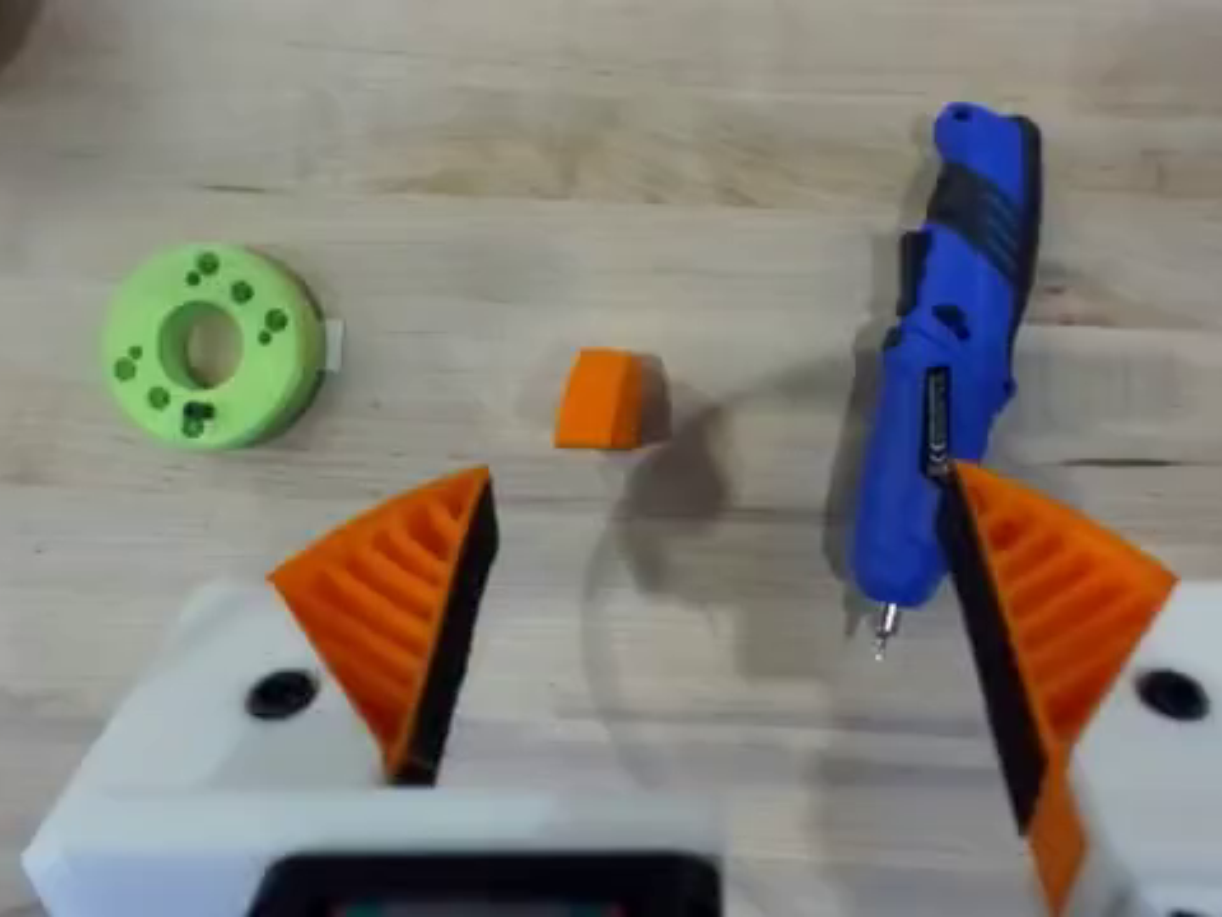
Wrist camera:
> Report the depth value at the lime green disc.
0.396 meters
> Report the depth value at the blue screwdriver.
0.370 meters
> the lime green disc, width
0.093 meters
